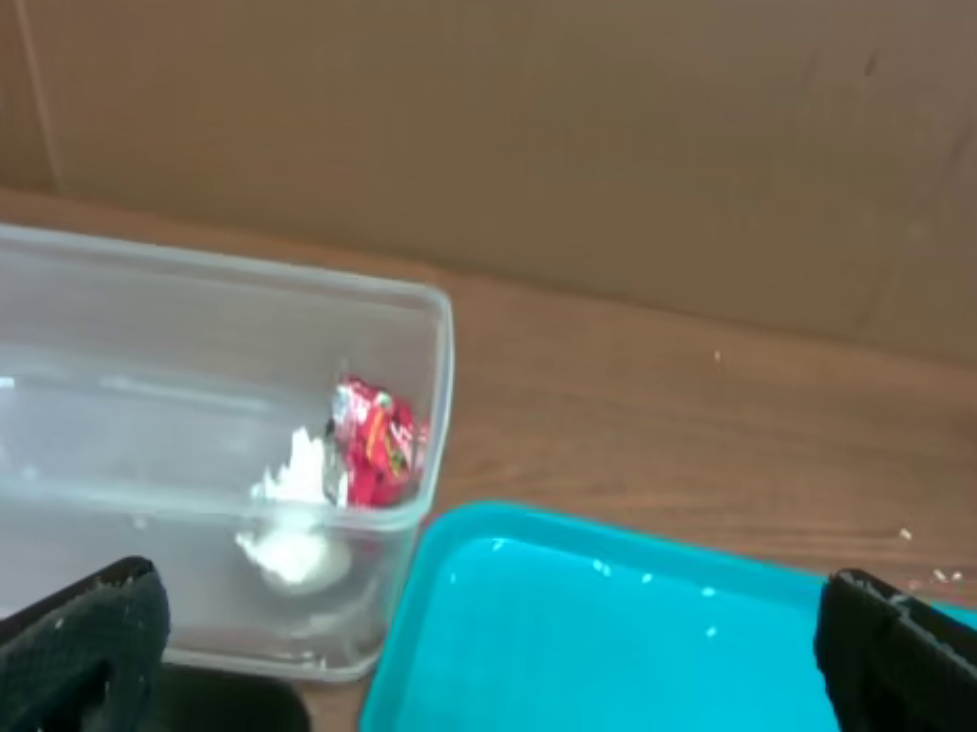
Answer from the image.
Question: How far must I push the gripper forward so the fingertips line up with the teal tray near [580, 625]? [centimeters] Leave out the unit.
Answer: 18.6

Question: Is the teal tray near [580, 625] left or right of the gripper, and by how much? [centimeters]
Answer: 4.4 right

